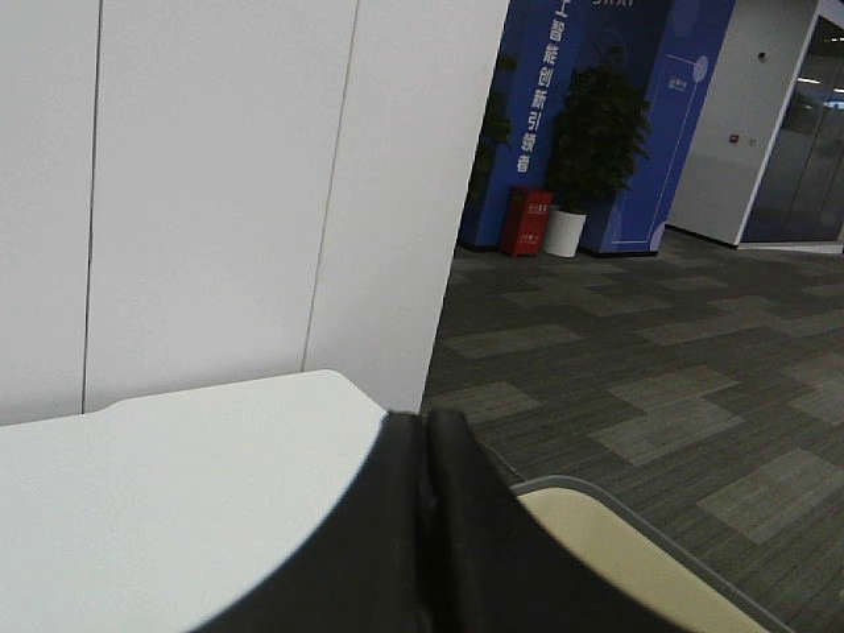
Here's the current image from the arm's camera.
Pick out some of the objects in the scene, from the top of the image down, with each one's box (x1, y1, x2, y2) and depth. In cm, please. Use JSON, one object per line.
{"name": "white partition panel", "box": [86, 0, 355, 410], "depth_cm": 103.1}
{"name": "white partition panel", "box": [0, 0, 99, 425], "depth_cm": 84.6}
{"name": "white partition panel", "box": [306, 0, 508, 409], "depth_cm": 128.0}
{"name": "blue display panel", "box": [459, 0, 735, 253], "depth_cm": 565.8}
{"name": "green potted plant", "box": [543, 47, 650, 257], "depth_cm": 537.0}
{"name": "beige bin", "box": [514, 477, 791, 633], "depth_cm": 65.2}

